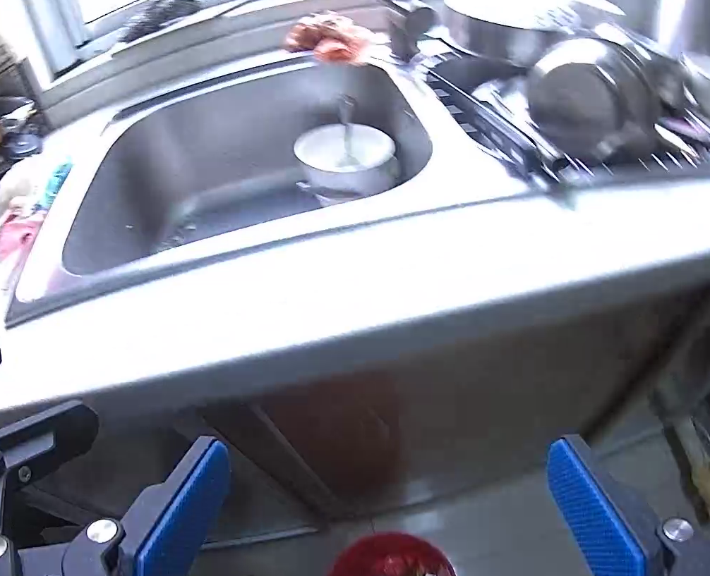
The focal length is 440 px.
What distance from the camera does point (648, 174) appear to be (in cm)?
32.1

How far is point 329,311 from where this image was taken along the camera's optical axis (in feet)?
0.869

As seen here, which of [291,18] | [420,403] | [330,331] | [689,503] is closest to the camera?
[330,331]

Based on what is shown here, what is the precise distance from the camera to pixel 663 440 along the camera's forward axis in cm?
82.7

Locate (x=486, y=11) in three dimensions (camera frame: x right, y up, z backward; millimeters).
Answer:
(170, 385, -482)

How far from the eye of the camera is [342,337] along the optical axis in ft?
0.850

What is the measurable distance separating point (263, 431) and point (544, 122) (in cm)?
39.8

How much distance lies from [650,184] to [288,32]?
56.7 centimetres

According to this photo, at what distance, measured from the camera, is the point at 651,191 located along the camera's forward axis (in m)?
0.313

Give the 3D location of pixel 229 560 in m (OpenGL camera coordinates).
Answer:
(-0.297, -0.600, -0.791)

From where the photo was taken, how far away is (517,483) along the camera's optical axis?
836mm

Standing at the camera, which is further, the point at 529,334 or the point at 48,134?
the point at 48,134

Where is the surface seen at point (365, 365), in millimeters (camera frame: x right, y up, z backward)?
(7, -52, -287)

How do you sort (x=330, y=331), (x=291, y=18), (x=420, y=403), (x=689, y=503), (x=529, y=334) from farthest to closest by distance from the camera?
(x=689, y=503), (x=291, y=18), (x=420, y=403), (x=529, y=334), (x=330, y=331)

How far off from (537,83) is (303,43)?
1.143 feet

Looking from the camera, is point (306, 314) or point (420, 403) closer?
point (306, 314)

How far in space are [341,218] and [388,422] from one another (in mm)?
228

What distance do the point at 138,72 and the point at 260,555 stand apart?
0.979 meters

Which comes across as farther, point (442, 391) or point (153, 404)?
point (442, 391)

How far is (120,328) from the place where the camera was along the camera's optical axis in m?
0.279

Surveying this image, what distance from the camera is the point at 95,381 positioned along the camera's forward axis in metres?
0.251

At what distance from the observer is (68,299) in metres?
0.305

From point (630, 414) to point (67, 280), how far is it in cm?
79.5
